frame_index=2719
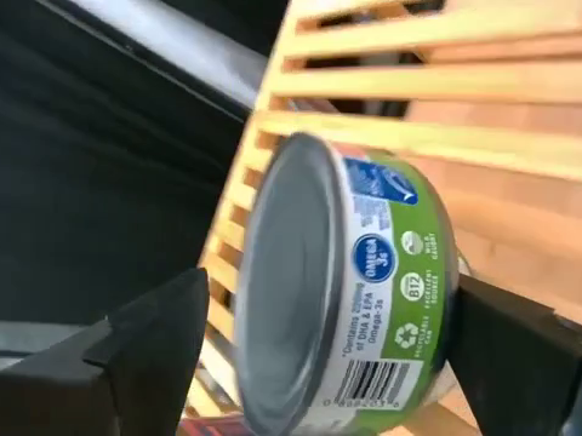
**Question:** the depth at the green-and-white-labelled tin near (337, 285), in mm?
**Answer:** 87 millimeters

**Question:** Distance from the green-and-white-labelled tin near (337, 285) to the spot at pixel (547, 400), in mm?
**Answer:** 43 millimeters

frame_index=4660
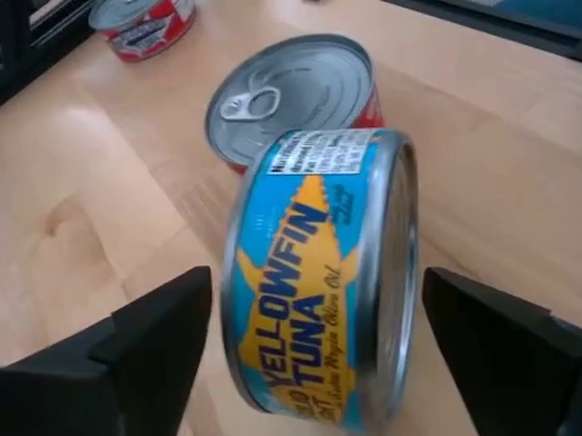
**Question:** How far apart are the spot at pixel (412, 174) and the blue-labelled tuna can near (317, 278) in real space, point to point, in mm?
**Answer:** 56 millimeters

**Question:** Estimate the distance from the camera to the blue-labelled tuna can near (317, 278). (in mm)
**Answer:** 80 millimeters

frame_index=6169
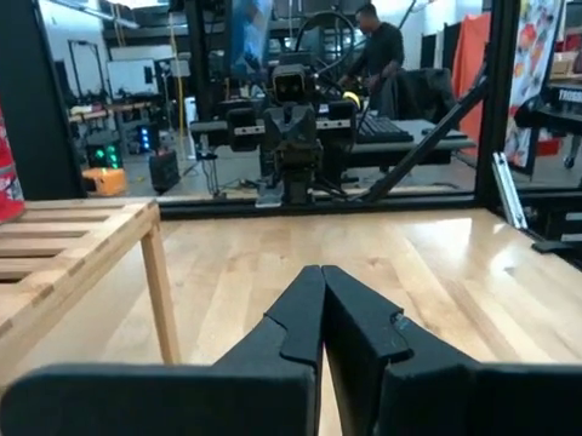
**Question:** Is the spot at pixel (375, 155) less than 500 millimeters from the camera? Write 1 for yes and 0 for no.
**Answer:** 0

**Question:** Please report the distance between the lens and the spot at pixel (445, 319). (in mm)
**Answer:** 416 millimeters

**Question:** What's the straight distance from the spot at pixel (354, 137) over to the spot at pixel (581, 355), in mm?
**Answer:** 382 millimeters

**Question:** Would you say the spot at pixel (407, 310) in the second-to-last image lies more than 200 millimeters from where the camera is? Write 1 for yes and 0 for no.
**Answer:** 0

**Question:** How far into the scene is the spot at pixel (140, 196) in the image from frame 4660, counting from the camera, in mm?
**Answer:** 238 millimeters

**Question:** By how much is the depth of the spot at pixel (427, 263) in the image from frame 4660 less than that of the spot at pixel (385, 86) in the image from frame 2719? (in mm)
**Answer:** 45 millimeters

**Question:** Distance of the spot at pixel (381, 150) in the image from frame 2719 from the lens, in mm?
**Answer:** 193 millimeters

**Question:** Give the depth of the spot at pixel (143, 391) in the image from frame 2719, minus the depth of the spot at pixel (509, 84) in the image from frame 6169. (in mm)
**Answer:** -614 millimeters

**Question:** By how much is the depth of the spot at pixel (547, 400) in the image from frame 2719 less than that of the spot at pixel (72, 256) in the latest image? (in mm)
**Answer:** 126 millimeters

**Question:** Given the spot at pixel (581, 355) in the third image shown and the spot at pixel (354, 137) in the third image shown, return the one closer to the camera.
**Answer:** the spot at pixel (581, 355) in the third image shown

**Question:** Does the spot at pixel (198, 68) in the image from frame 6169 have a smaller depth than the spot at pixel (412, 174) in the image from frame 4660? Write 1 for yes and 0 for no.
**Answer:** 0

